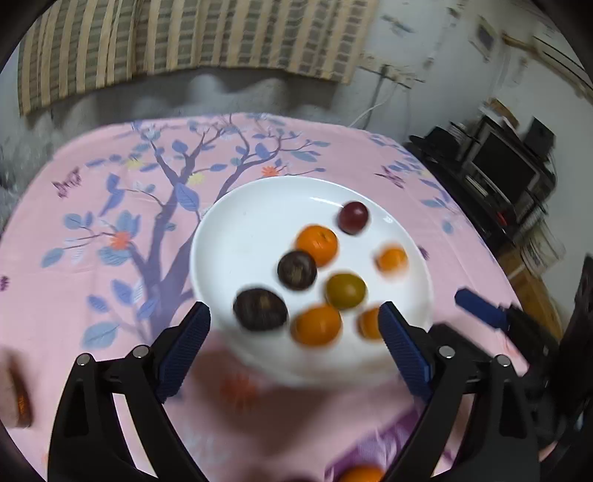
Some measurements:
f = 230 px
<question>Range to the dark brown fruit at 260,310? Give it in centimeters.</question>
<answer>17.0 centimeters</answer>
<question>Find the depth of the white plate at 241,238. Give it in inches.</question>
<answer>9.4 inches</answer>
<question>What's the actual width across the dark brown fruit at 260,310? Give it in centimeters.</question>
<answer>4.1 centimeters</answer>
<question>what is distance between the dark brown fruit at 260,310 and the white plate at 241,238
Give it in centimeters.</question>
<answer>9.4 centimeters</answer>
